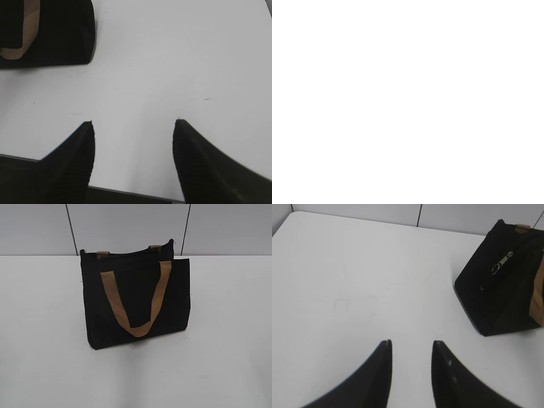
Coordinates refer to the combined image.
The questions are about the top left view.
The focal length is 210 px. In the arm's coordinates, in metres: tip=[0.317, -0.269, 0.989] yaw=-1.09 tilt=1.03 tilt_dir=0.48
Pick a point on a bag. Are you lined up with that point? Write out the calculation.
Bag: at (55, 34)
Spot straight below the gripper: (135, 200)
Error right in the image ≈ -0.143 m
Error up in the image ≈ 0.271 m
Image right, in the arm's axes = (cos(yaw), sin(yaw)) = (cos(-1.09), sin(-1.09)) = (0.462, -0.887)
Image up, in the arm's axes = (-sin(yaw), cos(yaw)) = (0.887, 0.462)
Move = error right × image right + error up × image up = -0.143 × (0.462, -0.887) + 0.271 × (0.887, 0.462) = (0.174, 0.252) m
Target = tip + move = (0.317, -0.269) + (0.174, 0.252) = (0.491, -0.017) m
Length of the move = √(0.174² + 0.252²) = 0.306 m
Lined up (within 0.02 m)? 0.306 ≥ 0.02, so no
